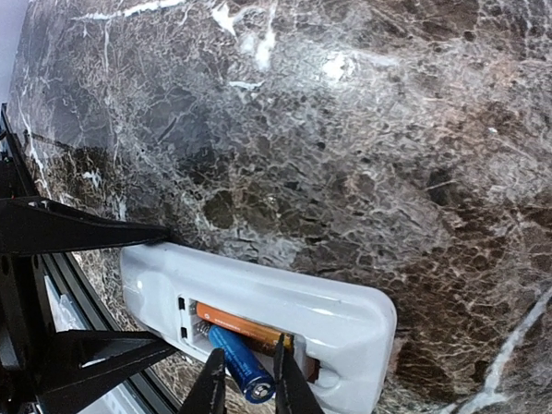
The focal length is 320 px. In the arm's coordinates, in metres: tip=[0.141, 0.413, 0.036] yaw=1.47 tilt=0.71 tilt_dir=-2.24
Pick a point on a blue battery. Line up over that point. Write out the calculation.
Blue battery: at (256, 383)
Going straight down, the gripper lands at: (250, 360)
Error right in the image: about 0.006 m
Error up in the image: about -0.004 m
Image right, in the arm's axes = (cos(yaw), sin(yaw)) = (cos(1.47), sin(1.47)) = (0.101, 0.995)
Image up, in the arm's axes = (-sin(yaw), cos(yaw)) = (-0.995, 0.101)
Move = error right * image right + error up * image up = 0.006 * (0.101, 0.995) + (-0.004) * (-0.995, 0.101) = (0.005, 0.006) m
Goal = tip + move = (0.141, 0.413) + (0.005, 0.006) = (0.146, 0.419) m
Length of the move = sqrt(0.005^2 + 0.006^2) = 0.008 m
Lined up before the move (within 0.02 m)? 0.008 < 0.02, so yes
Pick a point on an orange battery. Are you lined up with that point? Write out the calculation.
Orange battery: at (254, 331)
Going straight down, the gripper lands at: (250, 360)
Error right in the image: about -0.003 m
Error up in the image: about 0.008 m
Image right, in the arm's axes = (cos(yaw), sin(yaw)) = (cos(1.47), sin(1.47)) = (0.101, 0.995)
Image up, in the arm's axes = (-sin(yaw), cos(yaw)) = (-0.995, 0.101)
Move = error right * image right + error up * image up = -0.003 * (0.101, 0.995) + 0.008 * (-0.995, 0.101) = (-0.008, -0.002) m
Goal = tip + move = (0.141, 0.413) + (-0.008, -0.002) = (0.133, 0.411) m
Length of the move = sqrt((-0.008)^2 + (-0.002)^2) = 0.008 m
Lined up (within 0.02 m)? 0.008 < 0.02, so yes
